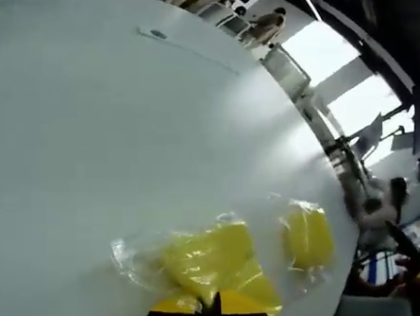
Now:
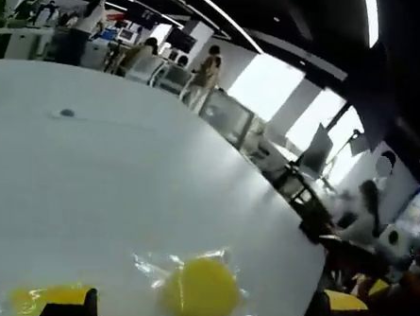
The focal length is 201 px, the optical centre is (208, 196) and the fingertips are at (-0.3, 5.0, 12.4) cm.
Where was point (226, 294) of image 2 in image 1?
[325, 244]
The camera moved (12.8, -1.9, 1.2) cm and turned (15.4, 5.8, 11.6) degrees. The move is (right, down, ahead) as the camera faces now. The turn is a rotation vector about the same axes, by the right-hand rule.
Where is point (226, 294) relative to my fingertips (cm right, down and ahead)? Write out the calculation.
In image 1: (325, 244)
Lens distortion: too large to triangulate
Depth ≈ 20.6 cm
Right of the camera ≈ 2.0 cm
Down from the camera ≈ 11.0 cm
Offset = (right, down, depth) - fingertips = (2.0, 11.0, 20.6) - (-0.3, 5.0, 12.4) = (2.3, 6.0, 8.2) cm
Between the fingers? no
